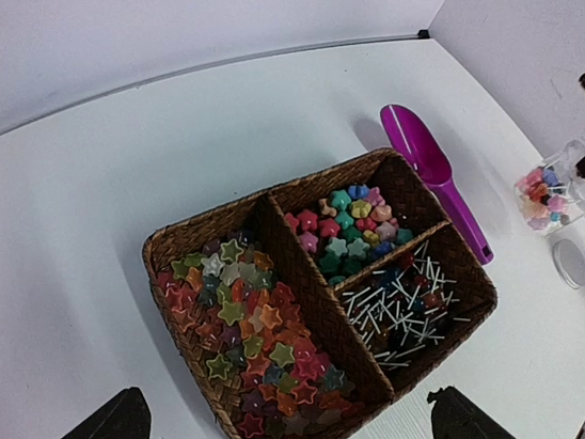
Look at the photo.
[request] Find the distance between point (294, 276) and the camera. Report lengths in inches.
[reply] 12 inches
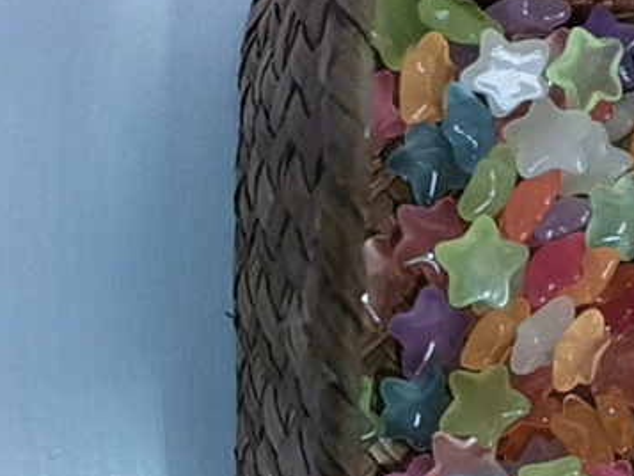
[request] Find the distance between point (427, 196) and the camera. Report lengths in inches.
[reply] 5 inches
